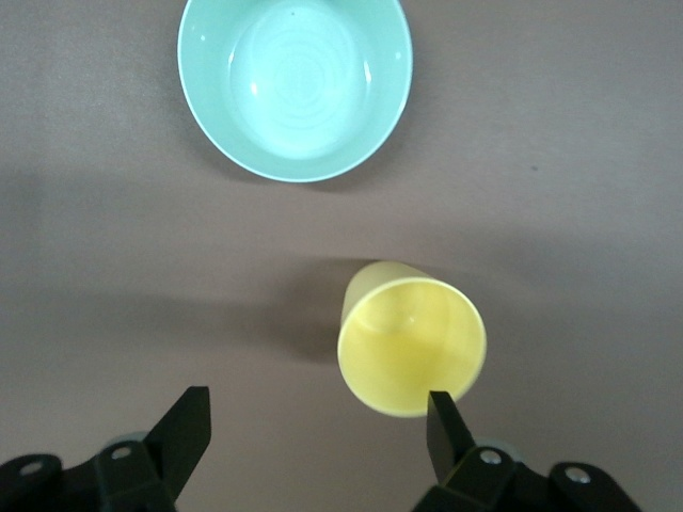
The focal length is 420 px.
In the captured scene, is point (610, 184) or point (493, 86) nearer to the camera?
point (493, 86)

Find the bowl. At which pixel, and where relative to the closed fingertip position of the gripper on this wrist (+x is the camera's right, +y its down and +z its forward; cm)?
(297, 85), offset (-1.9, -17.0, 9.0)

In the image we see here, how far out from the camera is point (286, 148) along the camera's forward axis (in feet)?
0.854

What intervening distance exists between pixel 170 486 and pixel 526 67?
291 mm

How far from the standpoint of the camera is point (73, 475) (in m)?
0.106

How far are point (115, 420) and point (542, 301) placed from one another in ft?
1.053

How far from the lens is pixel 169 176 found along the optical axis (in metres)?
0.261

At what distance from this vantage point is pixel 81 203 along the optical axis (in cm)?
26.1

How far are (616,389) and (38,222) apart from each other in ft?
1.418

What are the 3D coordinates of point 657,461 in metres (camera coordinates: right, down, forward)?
(0.260, 0.167, 0.341)

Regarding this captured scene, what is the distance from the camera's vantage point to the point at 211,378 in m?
0.294

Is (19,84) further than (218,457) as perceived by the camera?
No

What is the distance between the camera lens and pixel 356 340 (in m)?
0.269

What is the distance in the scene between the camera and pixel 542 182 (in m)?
0.281

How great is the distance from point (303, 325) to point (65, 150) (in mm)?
187

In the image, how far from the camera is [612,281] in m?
0.302

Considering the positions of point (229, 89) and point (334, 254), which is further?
point (334, 254)

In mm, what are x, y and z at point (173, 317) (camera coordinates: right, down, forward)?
(-117, 39, 281)
